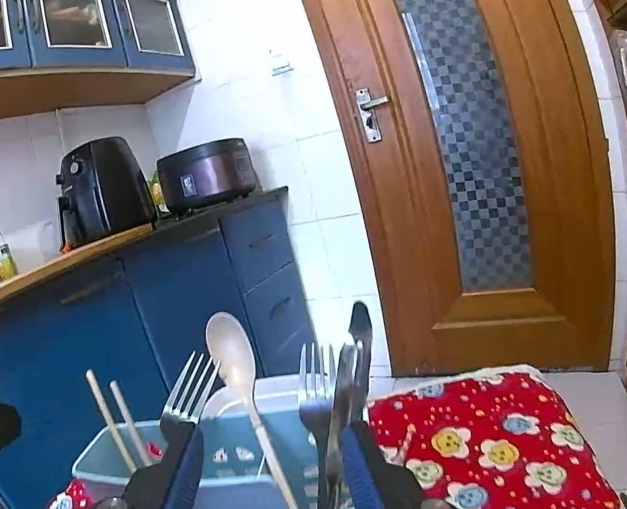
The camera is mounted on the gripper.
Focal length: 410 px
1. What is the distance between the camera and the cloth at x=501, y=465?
Approximately 29.8 centimetres.
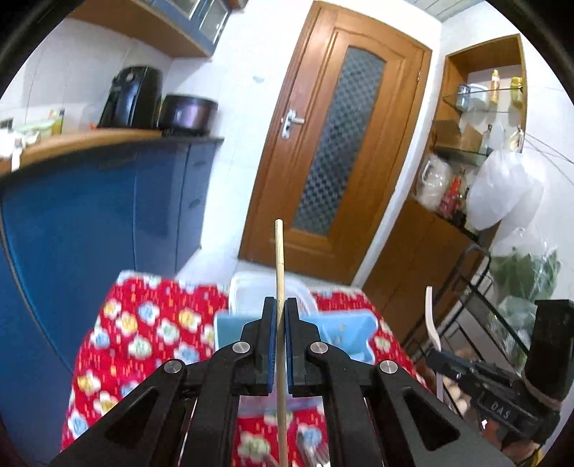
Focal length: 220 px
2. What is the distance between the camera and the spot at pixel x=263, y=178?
Approximately 130.3 centimetres.
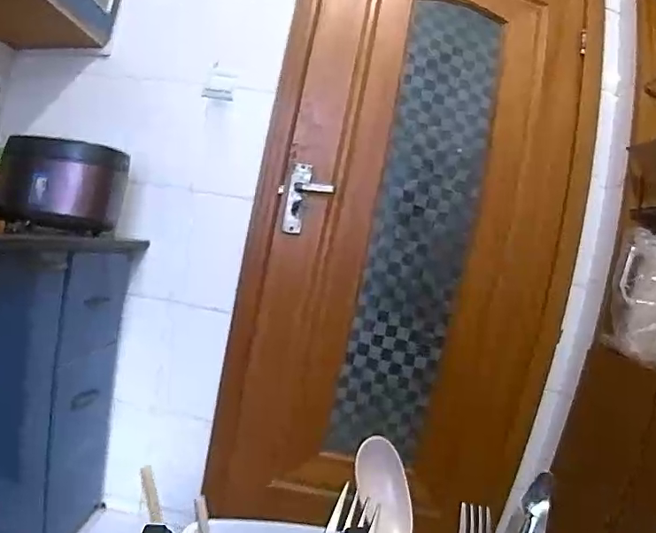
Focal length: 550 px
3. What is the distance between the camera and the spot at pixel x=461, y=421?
Approximately 141.3 centimetres.
